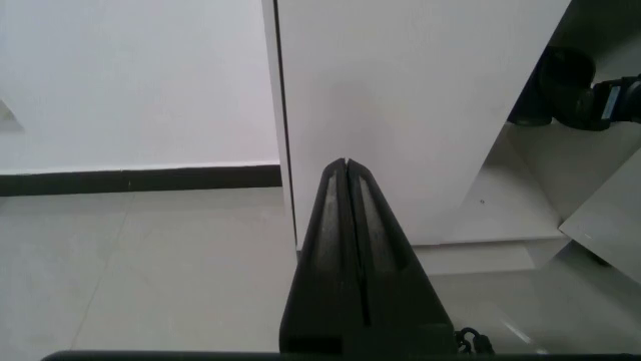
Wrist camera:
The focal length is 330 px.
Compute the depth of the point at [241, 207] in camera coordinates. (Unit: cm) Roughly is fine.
roughly 60 cm

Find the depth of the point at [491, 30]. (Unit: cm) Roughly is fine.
roughly 22 cm

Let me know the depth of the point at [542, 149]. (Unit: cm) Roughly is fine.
roughly 49 cm

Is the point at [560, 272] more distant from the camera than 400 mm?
yep

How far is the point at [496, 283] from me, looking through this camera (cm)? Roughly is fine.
roughly 53 cm

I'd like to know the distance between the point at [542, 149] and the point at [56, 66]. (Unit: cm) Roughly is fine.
roughly 72 cm

